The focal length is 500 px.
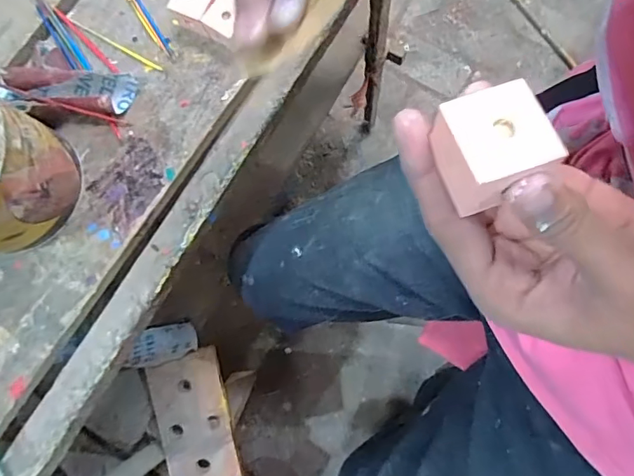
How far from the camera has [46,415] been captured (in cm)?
43.5

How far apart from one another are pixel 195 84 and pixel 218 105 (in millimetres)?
28

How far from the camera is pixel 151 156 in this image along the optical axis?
426mm

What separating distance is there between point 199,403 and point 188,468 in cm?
8.5

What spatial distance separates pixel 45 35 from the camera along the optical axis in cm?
44.6

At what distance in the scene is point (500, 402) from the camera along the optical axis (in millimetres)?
430

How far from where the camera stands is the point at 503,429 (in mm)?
426

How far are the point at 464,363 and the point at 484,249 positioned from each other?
37.1 cm

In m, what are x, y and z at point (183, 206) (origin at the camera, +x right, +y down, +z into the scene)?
(-0.112, -0.030, 0.438)

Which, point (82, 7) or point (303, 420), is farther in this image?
point (303, 420)

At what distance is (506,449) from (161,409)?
1.512 ft

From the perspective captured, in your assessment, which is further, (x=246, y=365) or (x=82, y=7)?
(x=246, y=365)

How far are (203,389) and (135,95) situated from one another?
0.432 meters

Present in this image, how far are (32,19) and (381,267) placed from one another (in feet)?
1.261

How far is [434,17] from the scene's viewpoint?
109.3cm

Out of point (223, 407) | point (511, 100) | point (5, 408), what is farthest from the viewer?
point (223, 407)

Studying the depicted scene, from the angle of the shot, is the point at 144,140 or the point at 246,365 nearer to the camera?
the point at 144,140

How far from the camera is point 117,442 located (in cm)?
71.3

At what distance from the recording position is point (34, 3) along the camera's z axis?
0.446m

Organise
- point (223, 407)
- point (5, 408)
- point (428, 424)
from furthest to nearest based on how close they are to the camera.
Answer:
point (223, 407)
point (428, 424)
point (5, 408)

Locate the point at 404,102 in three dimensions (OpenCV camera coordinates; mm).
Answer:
(197, -304, 1066)

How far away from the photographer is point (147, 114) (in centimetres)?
42.8

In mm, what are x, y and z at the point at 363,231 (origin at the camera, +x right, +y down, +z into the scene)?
(47, -8, 478)
